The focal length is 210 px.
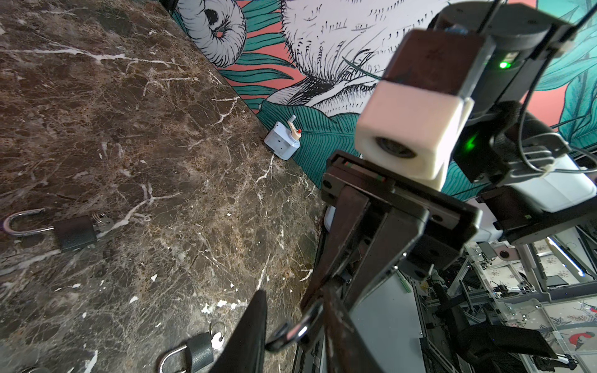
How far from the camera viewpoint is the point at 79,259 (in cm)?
22.7

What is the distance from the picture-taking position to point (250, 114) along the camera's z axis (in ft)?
2.00

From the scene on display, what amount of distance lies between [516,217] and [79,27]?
76.4 centimetres

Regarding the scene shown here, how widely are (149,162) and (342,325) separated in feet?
1.19

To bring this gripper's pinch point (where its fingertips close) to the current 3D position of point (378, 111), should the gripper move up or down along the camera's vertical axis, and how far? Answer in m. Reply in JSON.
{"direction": "up", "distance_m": 0.075}

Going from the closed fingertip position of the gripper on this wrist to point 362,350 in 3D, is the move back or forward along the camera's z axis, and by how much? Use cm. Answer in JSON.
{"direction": "back", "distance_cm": 3.3}

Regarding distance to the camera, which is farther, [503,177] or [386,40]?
[386,40]

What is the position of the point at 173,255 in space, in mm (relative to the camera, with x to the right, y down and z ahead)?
(-167, 99, 294)

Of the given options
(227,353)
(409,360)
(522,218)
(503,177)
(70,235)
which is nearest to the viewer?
(227,353)

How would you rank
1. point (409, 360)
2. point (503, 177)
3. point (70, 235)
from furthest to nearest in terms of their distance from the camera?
point (409, 360), point (70, 235), point (503, 177)

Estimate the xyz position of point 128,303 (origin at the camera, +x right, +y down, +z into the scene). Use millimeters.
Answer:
(-186, 132, 238)

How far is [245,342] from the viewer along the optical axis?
0.07 meters

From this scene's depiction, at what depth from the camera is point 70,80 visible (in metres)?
0.30

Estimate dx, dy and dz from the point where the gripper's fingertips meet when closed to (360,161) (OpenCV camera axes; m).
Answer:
(0.052, -0.064, 0.062)

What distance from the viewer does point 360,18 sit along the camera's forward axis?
1.676 ft

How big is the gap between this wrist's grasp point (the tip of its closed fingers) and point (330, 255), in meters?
0.04

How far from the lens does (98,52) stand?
35.7cm

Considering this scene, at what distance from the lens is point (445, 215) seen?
0.423 ft

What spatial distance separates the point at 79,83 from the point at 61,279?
0.26 meters

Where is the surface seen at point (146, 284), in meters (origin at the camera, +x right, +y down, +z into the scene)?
(-0.179, 0.120, 0.257)

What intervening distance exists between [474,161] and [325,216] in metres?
0.45

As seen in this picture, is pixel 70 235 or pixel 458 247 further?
pixel 70 235

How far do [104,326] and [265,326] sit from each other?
0.24 metres

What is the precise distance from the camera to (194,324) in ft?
0.90

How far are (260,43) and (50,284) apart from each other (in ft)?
2.05

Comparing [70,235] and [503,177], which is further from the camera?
[70,235]

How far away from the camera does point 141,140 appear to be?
1.106 feet
